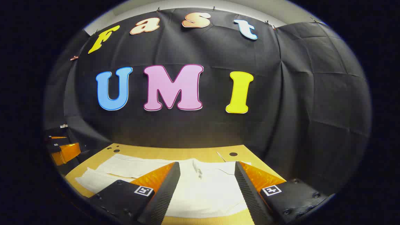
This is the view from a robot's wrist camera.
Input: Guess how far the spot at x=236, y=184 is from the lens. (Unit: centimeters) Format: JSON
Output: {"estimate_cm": 35.6}
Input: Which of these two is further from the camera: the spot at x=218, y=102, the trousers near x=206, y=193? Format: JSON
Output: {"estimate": "spot at x=218, y=102"}
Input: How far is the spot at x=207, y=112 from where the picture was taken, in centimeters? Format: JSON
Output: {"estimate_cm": 69.8}
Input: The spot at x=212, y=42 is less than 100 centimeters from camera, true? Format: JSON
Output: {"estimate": true}
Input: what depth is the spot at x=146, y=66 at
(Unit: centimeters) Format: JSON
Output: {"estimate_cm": 57.4}
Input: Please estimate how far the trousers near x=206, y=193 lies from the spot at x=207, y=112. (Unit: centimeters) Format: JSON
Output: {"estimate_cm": 51.5}
